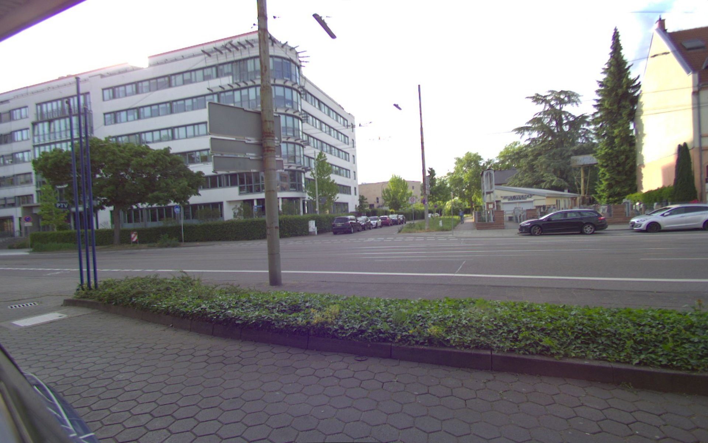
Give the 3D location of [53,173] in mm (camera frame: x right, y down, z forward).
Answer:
(-26776, -4122, 33381)

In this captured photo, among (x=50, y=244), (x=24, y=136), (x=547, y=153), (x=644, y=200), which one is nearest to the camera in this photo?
(x=644, y=200)

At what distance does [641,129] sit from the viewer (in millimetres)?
36093

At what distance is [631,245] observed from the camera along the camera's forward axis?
14235 millimetres

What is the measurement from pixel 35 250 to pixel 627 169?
5886cm

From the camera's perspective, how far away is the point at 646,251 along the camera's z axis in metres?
12.1

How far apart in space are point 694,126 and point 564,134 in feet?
165

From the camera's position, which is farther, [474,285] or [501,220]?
[501,220]

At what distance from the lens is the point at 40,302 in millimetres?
9107

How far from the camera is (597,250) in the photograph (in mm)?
13359

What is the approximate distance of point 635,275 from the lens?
8854mm

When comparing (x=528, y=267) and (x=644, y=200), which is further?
(x=644, y=200)

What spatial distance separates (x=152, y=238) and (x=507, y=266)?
34.3 m

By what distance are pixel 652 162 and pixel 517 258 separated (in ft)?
103

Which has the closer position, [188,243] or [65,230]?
[188,243]

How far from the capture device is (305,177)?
5124 centimetres

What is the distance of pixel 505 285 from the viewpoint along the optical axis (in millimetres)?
8637

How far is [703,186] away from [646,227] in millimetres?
9843

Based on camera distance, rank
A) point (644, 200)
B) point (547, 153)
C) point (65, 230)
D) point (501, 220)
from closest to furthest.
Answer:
1. point (501, 220)
2. point (644, 200)
3. point (65, 230)
4. point (547, 153)

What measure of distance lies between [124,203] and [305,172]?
20140 mm

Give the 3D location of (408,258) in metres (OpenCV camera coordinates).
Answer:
(2.30, 1.43, 14.22)

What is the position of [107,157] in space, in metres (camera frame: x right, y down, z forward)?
(-19.19, -4.88, 29.24)

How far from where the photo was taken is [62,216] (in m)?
43.1
